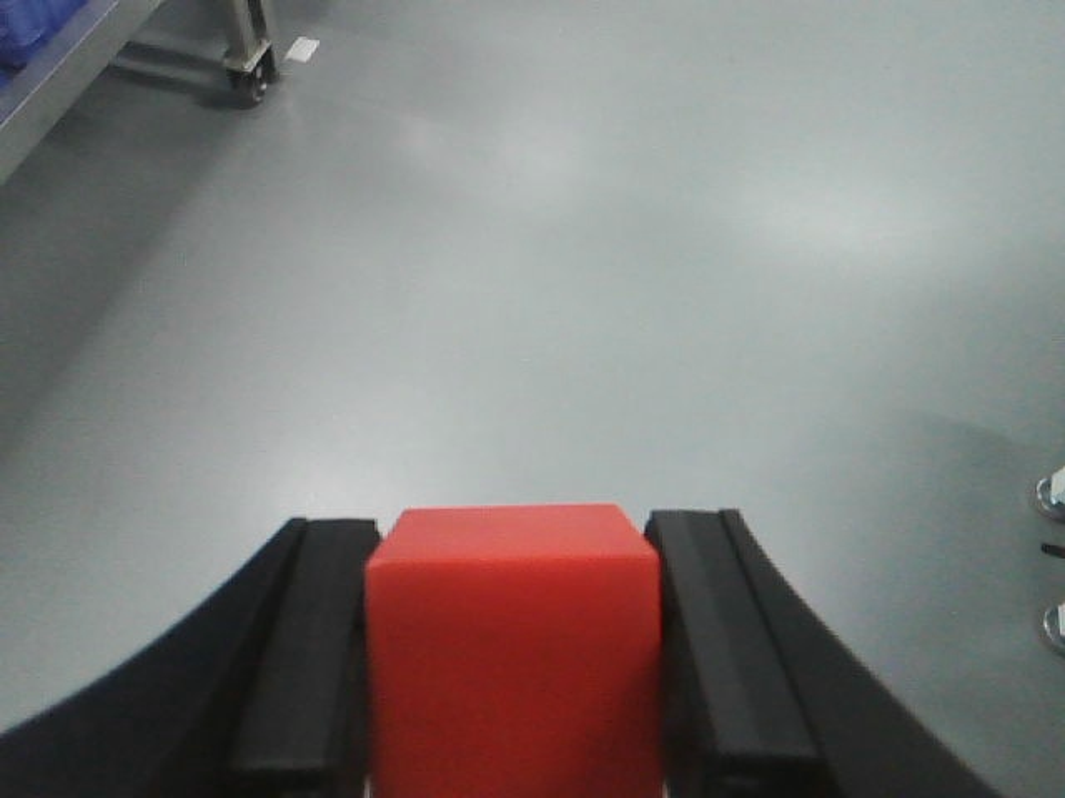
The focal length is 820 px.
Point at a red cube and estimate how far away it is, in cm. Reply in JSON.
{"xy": [516, 619], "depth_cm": 10.5}
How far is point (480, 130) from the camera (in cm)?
157.0
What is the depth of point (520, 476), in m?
1.18
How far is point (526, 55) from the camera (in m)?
1.70
